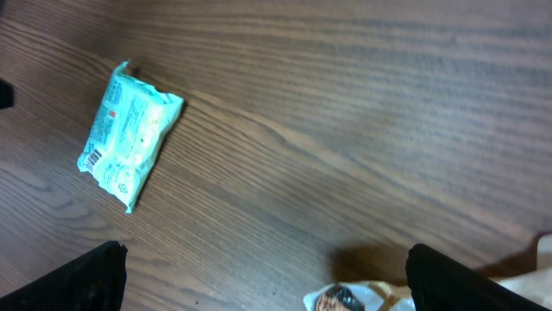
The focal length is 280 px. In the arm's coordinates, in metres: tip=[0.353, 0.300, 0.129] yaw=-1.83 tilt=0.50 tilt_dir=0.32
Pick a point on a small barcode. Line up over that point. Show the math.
Small barcode: at (95, 155)
Going straight down, the gripper lands at: (323, 195)
Offset right in the image: about -0.222 m
Offset up in the image: about 0.030 m
Image right, in the arm's axes = (cos(yaw), sin(yaw)) = (cos(-1.83), sin(-1.83)) = (-0.256, -0.967)
Image up, in the arm's axes = (-sin(yaw), cos(yaw)) = (0.967, -0.256)
Move = offset right * image right + offset up * image up = -0.222 * (-0.256, -0.967) + 0.030 * (0.967, -0.256) = (0.086, 0.207) m
New position = tip + move = (0.353, 0.300) + (0.086, 0.207) = (0.439, 0.507) m
Length of the move = sqrt(0.086^2 + 0.207^2) = 0.224 m
Already lined up (within 0.02 m)? 0.224 >= 0.02, so no
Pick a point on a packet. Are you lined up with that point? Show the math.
Packet: at (139, 111)
Going straight down, the gripper lands at: (323, 195)
Offset right in the image: about -0.159 m
Offset up in the image: about 0.070 m
Image right, in the arm's axes = (cos(yaw), sin(yaw)) = (cos(-1.83), sin(-1.83)) = (-0.256, -0.967)
Image up, in the arm's axes = (-sin(yaw), cos(yaw)) = (0.967, -0.256)
Move = offset right * image right + offset up * image up = -0.159 * (-0.256, -0.967) + 0.070 * (0.967, -0.256) = (0.108, 0.136) m
New position = tip + move = (0.353, 0.300) + (0.108, 0.136) = (0.461, 0.436) m
Length of the move = sqrt(0.108^2 + 0.136^2) = 0.174 m
Lined up (within 0.02 m)? 0.174 >= 0.02, so no
